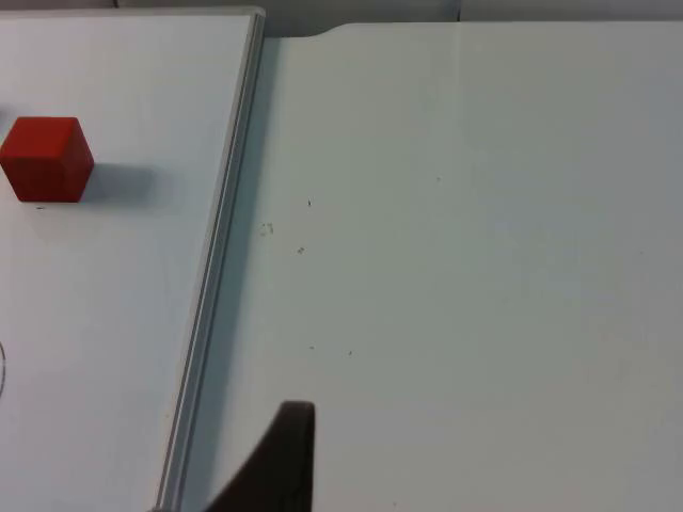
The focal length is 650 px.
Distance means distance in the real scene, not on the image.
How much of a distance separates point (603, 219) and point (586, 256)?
0.045m

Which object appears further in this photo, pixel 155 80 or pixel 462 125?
pixel 155 80

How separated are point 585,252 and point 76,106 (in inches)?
18.94

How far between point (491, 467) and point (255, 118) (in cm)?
39.1

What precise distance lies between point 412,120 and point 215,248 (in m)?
0.235

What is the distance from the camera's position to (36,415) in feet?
1.374

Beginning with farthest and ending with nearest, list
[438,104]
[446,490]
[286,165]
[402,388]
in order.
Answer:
[438,104]
[286,165]
[402,388]
[446,490]

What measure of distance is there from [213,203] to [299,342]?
155 mm

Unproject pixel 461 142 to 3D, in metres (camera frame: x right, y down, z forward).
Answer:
(0.110, -0.121, 0.592)

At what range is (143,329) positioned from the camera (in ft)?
1.508

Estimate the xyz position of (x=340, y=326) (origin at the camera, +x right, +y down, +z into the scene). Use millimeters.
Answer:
(0, 37, 464)

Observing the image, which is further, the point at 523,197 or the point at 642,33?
the point at 642,33

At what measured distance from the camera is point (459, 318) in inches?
18.32

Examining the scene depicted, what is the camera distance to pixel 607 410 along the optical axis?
0.416 m

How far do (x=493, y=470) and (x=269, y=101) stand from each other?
0.413 m

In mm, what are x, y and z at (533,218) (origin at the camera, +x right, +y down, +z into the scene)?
(155, -46, 527)

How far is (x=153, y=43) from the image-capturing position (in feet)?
2.287

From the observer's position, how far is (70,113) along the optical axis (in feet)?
2.040

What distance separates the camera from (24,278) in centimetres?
49.2

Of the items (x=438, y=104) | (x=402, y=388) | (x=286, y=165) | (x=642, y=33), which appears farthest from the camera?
(x=642, y=33)

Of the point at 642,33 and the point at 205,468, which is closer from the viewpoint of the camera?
the point at 205,468

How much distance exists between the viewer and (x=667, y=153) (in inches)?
22.56

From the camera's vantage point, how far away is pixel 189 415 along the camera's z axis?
0.417 m
